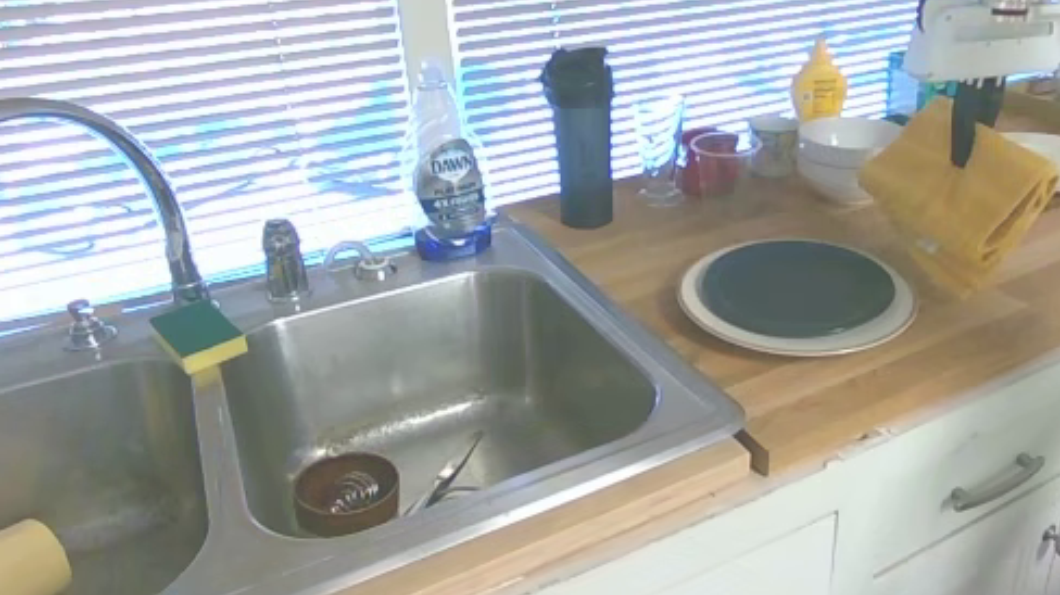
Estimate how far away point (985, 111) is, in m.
0.91
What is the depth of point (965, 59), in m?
0.86
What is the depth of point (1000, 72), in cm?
89.0
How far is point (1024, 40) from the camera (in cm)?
88.5
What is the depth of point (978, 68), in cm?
87.2
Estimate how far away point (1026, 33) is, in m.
0.89
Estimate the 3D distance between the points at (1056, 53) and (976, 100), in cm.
10.6
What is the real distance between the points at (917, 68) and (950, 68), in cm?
3.5
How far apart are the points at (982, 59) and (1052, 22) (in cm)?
9.8
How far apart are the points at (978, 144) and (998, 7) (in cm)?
14.8
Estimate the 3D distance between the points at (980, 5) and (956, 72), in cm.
6.7
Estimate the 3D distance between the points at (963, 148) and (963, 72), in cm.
9.7
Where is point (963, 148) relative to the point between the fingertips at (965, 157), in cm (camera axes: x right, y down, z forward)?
-0.7, -0.8, -1.1
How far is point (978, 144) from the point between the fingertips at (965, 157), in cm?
2.1
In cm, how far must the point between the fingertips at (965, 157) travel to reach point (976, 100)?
6.9
